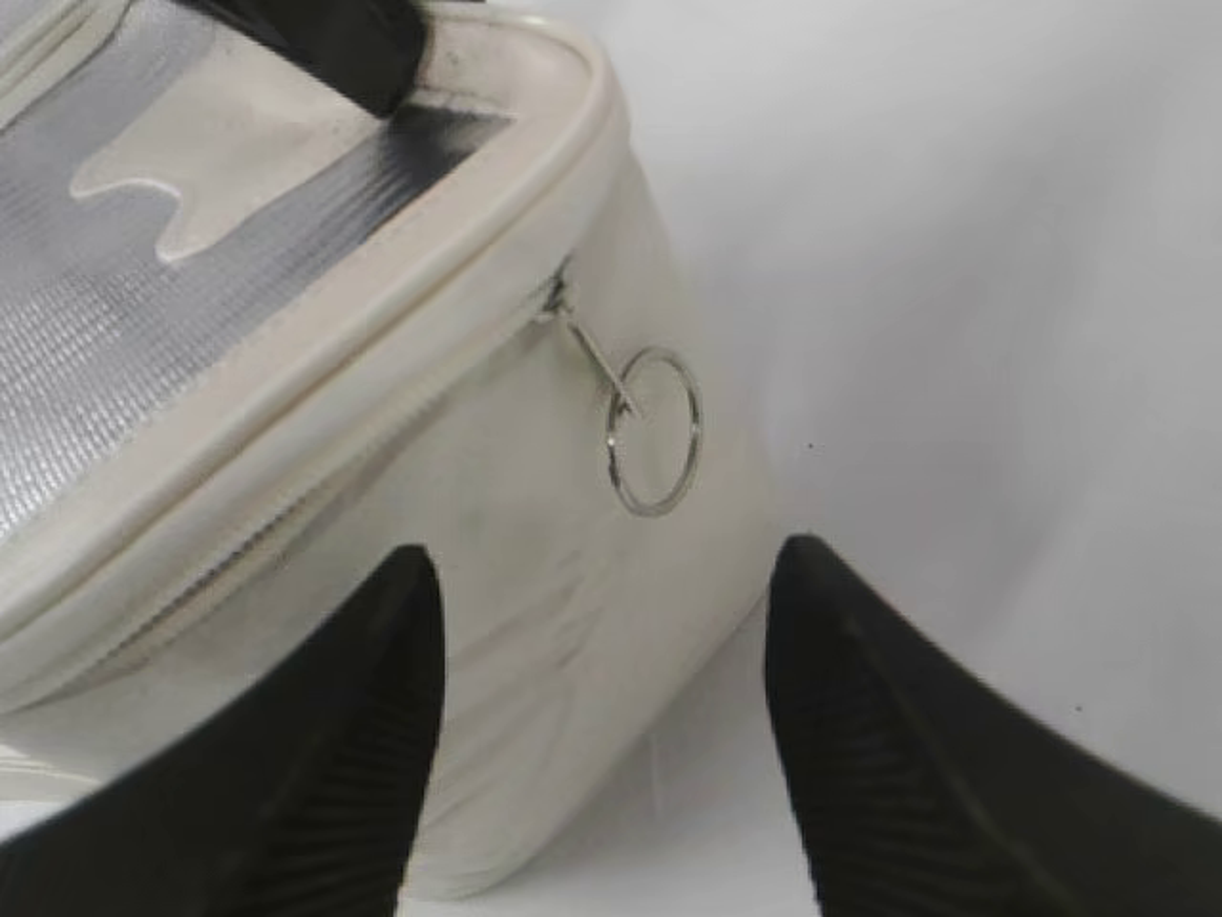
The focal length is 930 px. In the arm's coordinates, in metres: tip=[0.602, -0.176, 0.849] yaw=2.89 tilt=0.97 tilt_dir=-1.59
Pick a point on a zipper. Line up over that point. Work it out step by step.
Zipper: at (335, 488)
Spot straight below the gripper: (757, 761)
Error right in the image ≈ -0.032 m
Error up in the image ≈ 0.017 m
Image right, in the arm's axes = (cos(yaw), sin(yaw)) = (cos(2.89), sin(2.89)) = (-0.969, 0.249)
Image up, in the arm's axes = (-sin(yaw), cos(yaw)) = (-0.249, -0.969)
Move = error right × image right + error up × image up = -0.032 × (-0.969, 0.249) + 0.017 × (-0.249, -0.969) = (0.027, -0.024) m
Target = tip + move = (0.602, -0.176) + (0.027, -0.024) = (0.629, -0.200) m
Distance to move = √(0.027² + (-0.024)²) = 0.036 m
Lined up before the move (within 0.02 m)? 0.036 ≥ 0.02, so no
